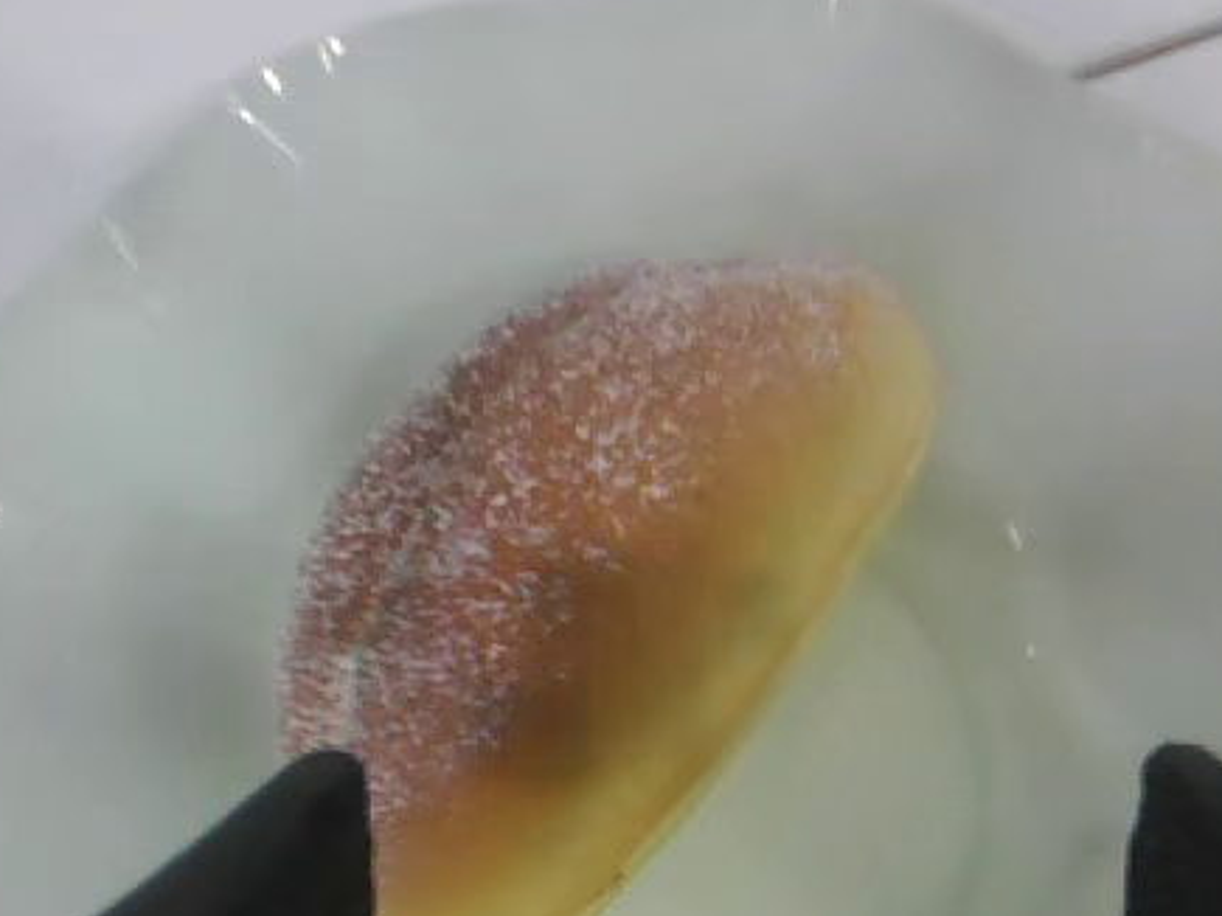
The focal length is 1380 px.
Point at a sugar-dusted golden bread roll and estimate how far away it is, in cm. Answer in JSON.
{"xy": [611, 602], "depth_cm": 16.5}
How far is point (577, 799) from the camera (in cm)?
17.0
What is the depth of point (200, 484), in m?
0.206
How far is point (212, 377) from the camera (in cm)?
20.1
